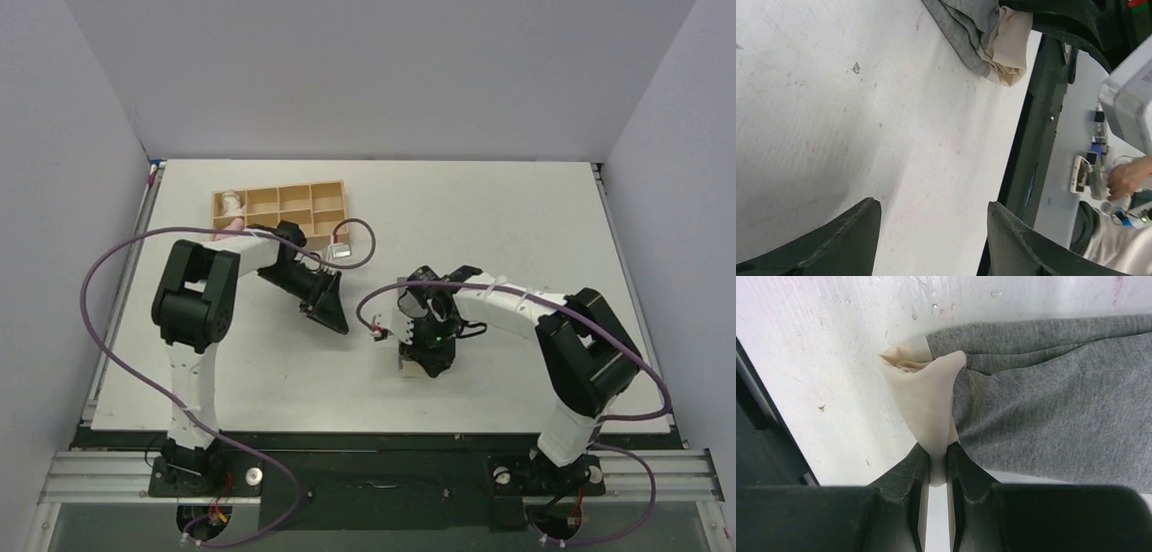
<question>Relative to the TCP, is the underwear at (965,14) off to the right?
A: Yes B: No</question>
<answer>A</answer>
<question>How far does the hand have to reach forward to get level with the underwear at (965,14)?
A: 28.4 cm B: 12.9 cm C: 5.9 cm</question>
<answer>B</answer>
